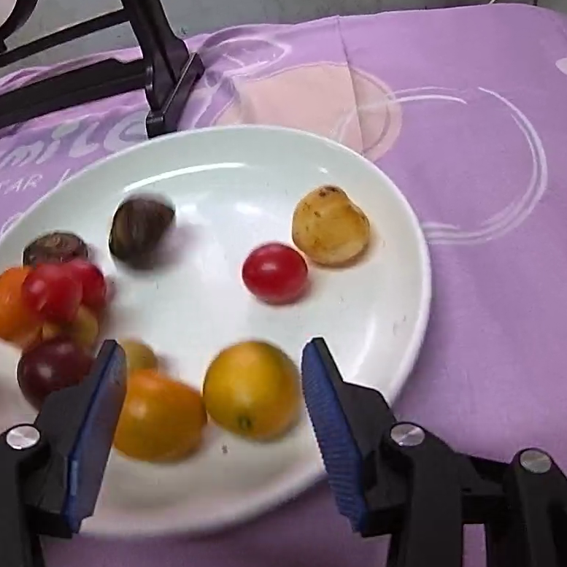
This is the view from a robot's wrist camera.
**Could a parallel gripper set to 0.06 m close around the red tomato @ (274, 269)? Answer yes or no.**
yes

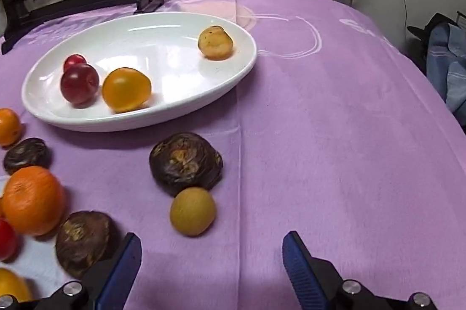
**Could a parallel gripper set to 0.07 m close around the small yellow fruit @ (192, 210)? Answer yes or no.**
yes

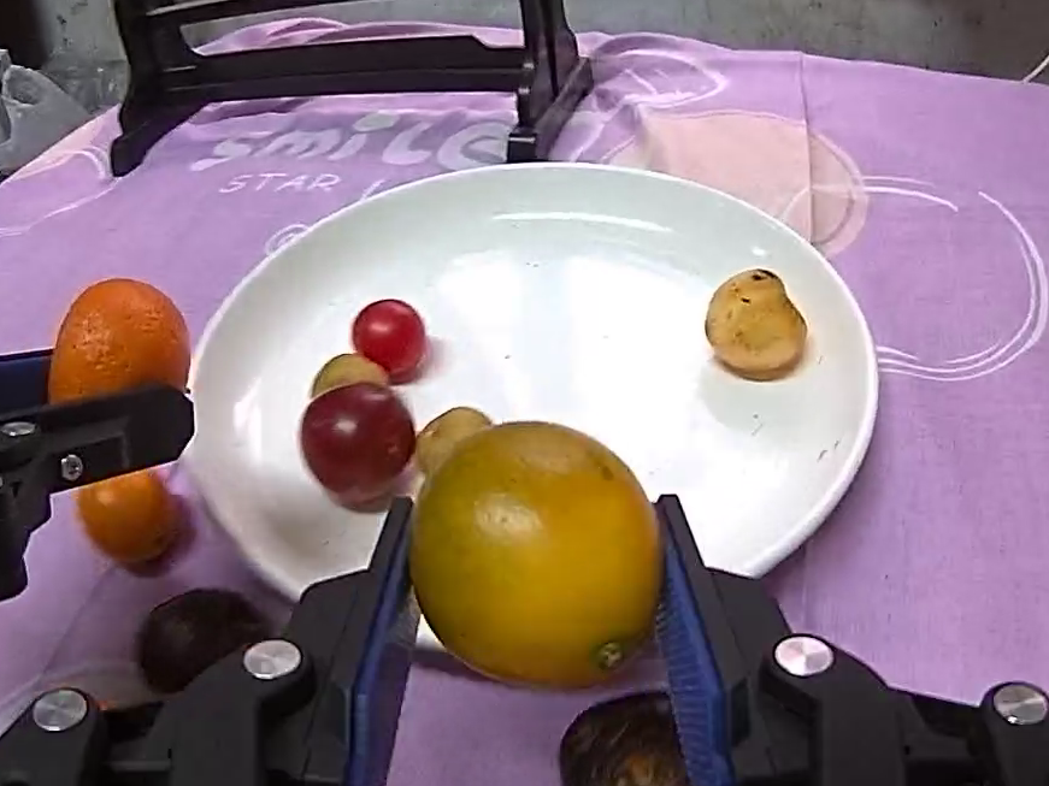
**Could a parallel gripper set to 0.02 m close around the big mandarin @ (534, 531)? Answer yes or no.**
no

